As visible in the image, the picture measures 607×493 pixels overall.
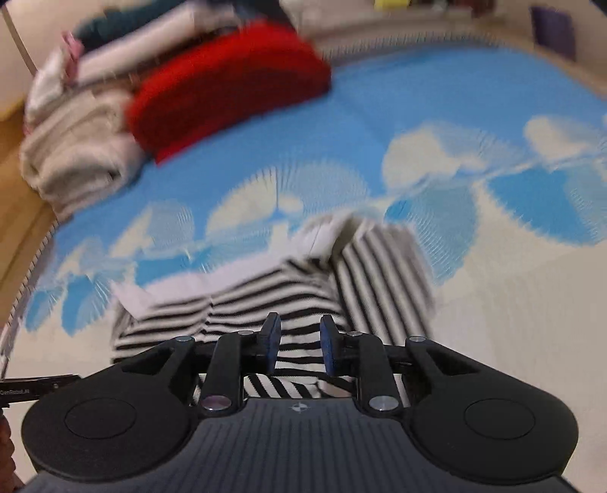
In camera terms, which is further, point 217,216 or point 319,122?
point 319,122

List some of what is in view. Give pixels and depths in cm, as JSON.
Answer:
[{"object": "striped garment", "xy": [265, 303], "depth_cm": 26.5}, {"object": "blue-and-white bedspread", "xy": [417, 113], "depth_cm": 47.8}]

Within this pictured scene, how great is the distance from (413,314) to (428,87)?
56.8 cm

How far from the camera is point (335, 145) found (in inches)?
19.29

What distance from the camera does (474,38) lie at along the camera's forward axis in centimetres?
73.5

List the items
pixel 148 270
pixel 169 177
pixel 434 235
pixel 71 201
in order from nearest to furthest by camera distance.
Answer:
pixel 434 235 < pixel 148 270 < pixel 169 177 < pixel 71 201

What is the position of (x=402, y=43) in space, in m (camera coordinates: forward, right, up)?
(0.807, 0.378, 0.795)

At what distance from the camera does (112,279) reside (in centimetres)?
46.0

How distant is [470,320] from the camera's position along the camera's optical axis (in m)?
0.235

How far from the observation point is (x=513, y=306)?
0.223m

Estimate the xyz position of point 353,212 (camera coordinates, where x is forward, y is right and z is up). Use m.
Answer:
(0.372, 0.068, 0.055)

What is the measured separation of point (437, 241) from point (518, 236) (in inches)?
4.14

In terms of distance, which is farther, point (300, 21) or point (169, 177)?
point (300, 21)

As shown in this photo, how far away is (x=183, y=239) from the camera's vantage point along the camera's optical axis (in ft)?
1.517

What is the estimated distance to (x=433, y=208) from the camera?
0.331 meters

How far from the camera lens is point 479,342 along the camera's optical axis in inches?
8.61

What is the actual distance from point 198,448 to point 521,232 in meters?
0.365

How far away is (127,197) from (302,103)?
541 mm
